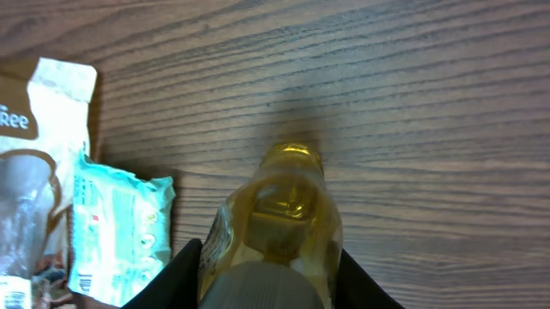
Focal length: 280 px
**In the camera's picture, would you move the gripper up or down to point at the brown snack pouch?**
up

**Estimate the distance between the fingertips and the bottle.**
1.6cm

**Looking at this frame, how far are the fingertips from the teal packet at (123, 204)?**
13.5cm

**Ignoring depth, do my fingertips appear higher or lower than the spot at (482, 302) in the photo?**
higher

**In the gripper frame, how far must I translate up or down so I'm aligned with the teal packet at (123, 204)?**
down 3.7cm

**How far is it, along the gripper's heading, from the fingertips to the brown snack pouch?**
13.0cm

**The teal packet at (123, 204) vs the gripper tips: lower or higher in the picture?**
higher

